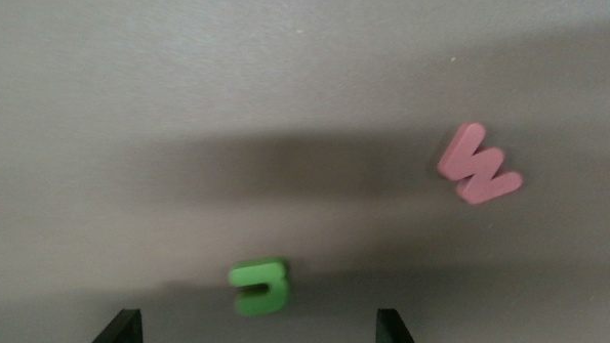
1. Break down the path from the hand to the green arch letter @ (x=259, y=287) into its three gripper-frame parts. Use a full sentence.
The green arch letter @ (x=259, y=287) is 1 mm left, 6 mm up and 18 mm forward.
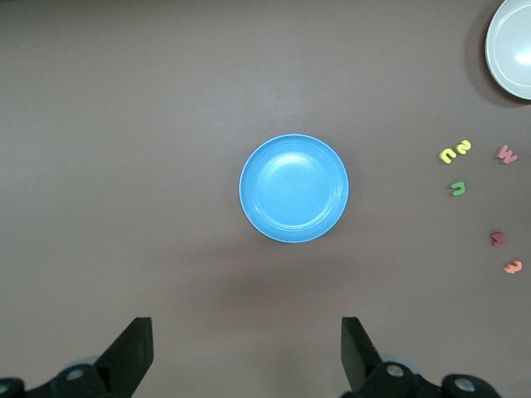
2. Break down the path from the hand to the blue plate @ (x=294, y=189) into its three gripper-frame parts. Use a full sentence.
The blue plate is 58 mm right, 48 mm up and 441 mm forward.
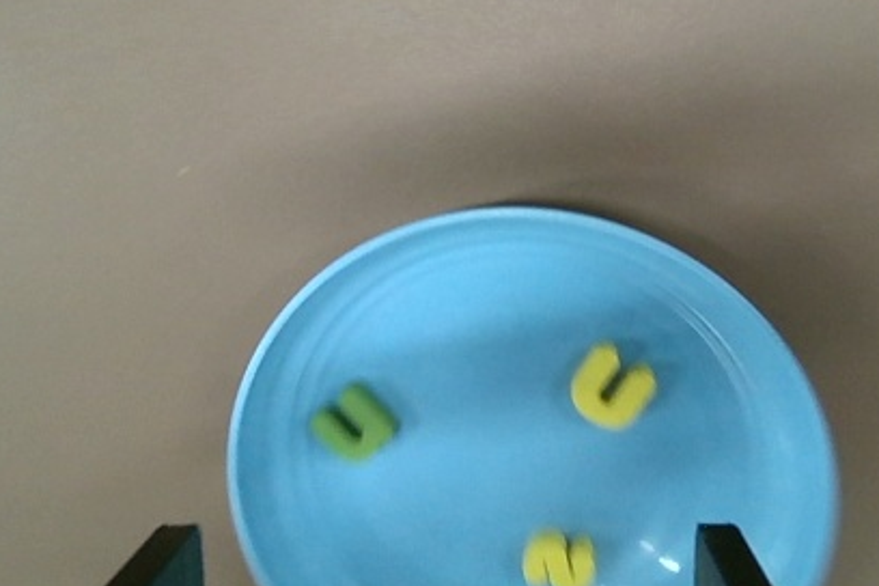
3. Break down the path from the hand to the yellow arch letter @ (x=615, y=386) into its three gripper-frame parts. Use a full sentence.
The yellow arch letter @ (x=615, y=386) is 46 mm right, 0 mm up and 111 mm forward.
